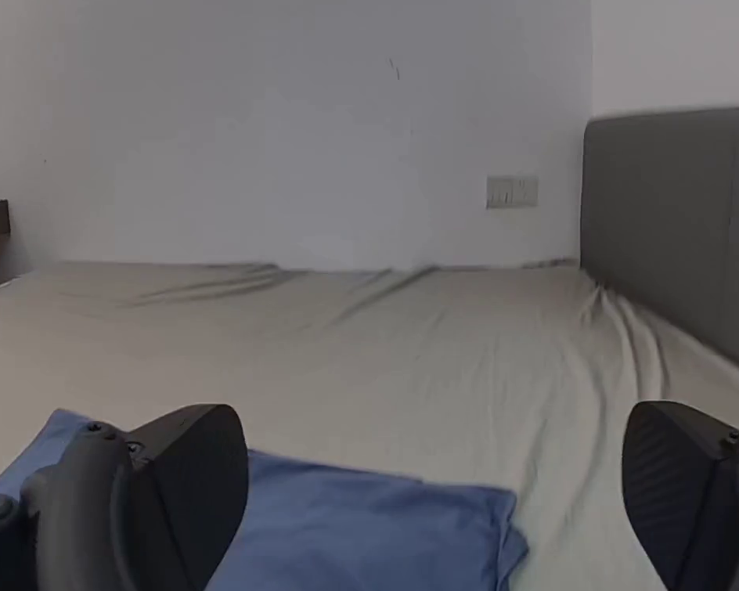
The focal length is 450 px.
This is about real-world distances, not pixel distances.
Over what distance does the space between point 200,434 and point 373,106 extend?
53.99 inches

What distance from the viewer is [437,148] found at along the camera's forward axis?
1.348 meters

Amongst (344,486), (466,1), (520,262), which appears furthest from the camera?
(520,262)

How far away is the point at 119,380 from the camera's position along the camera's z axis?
77.7cm

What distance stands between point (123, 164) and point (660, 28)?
5.769 feet

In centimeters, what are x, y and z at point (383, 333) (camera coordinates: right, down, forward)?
(3.1, 8.5, 100.4)

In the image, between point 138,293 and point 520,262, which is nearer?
point 138,293

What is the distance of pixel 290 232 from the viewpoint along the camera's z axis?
1.457 meters

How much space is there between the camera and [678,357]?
2.454ft

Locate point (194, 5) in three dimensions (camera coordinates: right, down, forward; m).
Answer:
(-0.639, -0.933, 1.223)

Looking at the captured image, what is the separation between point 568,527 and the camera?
1.450 feet

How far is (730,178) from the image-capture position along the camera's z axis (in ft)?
2.019

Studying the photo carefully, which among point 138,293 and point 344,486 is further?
point 138,293

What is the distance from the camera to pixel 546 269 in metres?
1.384

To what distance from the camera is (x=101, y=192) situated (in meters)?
1.444

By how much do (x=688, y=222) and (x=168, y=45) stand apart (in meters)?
1.636

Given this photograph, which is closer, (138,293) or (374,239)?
(138,293)

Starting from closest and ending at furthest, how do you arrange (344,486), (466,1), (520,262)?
(344,486) < (466,1) < (520,262)

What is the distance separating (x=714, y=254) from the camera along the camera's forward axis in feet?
2.283

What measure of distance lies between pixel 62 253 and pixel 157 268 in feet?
1.638

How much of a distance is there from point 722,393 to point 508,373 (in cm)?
39.9

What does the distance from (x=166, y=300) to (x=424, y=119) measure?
0.953 m

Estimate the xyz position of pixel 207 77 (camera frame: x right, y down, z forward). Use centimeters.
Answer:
(-56.4, -68.9, 130.4)
